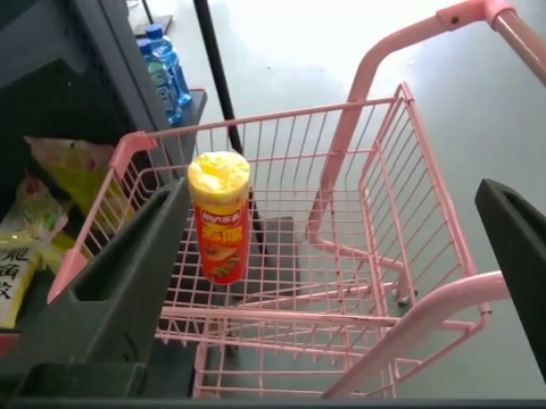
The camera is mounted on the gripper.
The estimated depth of the spot at pixel (242, 56) from the camera is 240 cm.
Measured from the camera, the spot at pixel (251, 64) is 233 cm away.
The distance between the camera and the spot at pixel (527, 120) comes out to 173 cm.
The spot at pixel (239, 223) appears at a camera distance of 46 cm.
The distance between the camera and the spot at pixel (456, 151) comes out to 166 cm.
The distance from the camera to the spot at pixel (172, 124) is 98 cm.
The distance between the lens and the spot at pixel (523, 293) is 9 cm.
